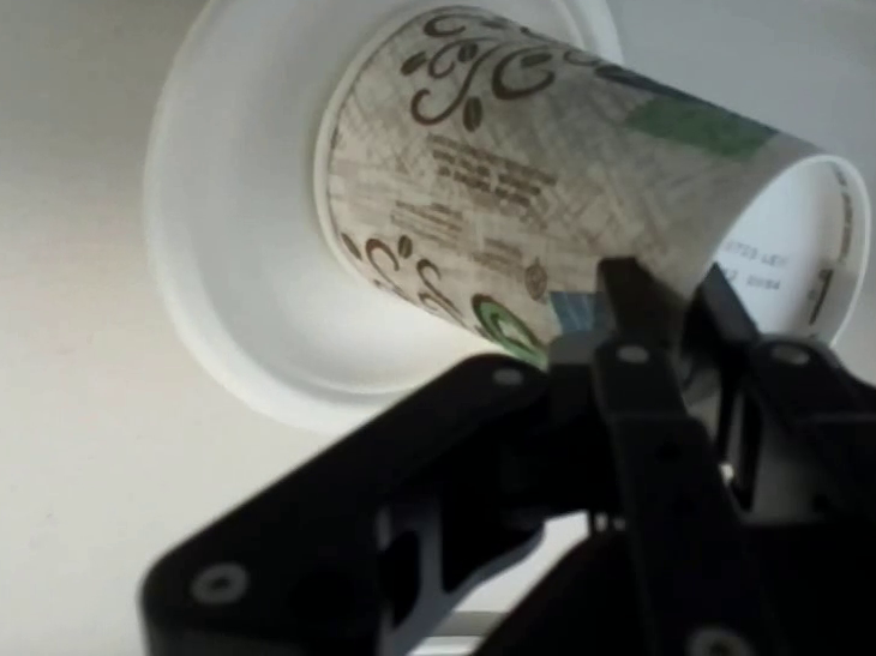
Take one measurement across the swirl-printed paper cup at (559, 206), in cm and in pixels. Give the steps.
True size: about 13.2 cm
Opposite edges: (328, 111), (843, 323)
Apparent size = sqrt((843 - 328)^2 + (323 - 111)^2) = 557 px
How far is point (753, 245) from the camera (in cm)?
18.9
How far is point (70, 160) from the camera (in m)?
0.231
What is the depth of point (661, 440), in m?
0.099
